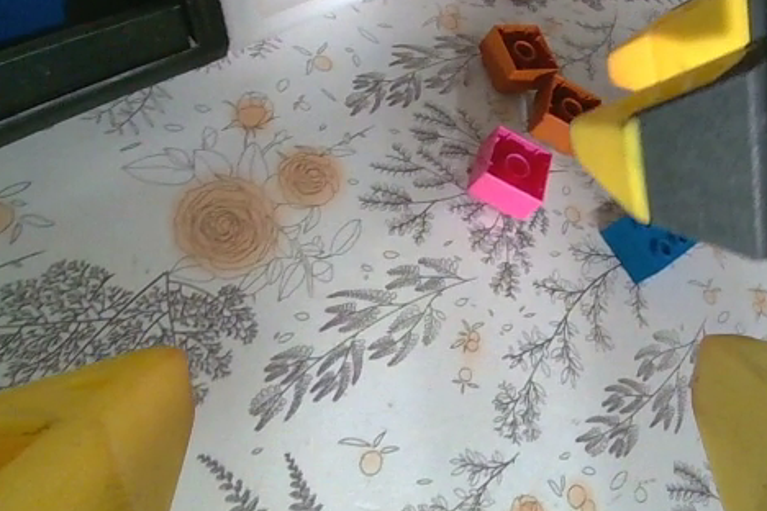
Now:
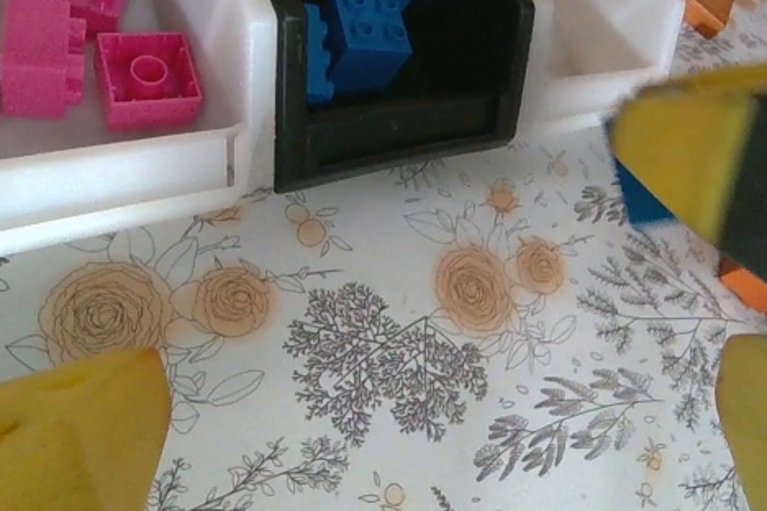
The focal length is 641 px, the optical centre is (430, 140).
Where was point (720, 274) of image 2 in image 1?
[529, 128]
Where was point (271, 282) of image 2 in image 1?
out of view
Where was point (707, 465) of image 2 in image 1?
[532, 328]
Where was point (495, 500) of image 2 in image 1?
[282, 443]
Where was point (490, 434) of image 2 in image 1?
[267, 376]
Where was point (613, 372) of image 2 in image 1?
[413, 266]
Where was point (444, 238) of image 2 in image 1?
[180, 178]
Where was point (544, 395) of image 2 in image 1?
[331, 314]
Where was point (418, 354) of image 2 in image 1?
[161, 316]
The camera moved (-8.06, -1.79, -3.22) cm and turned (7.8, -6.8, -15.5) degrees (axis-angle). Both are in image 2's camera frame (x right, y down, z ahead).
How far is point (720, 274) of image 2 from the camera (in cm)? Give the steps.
Same point in image 1: (529, 128)
Lens distortion: small
Without the rotation = (529, 128) rotated by (-7.8, 6.8, 15.5) degrees = (597, 254)
Shift in x = 597 - 720 = -123 px
Pixels from centre = 597 - 430 = 167 px
Depth = (focal length × move right - pixels from centre × move ahead) / shift = (641 × (-8.06) - 167 × (-3.22)) / (-123) = (-5166.46 - (-537.74)) / (-123) = -4628.72 / (-123) = 37.6 cm
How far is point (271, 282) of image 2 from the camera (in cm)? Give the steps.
Same point in image 1: out of view, so can't triangulate
Depth by eye ≈ 24.4 cm
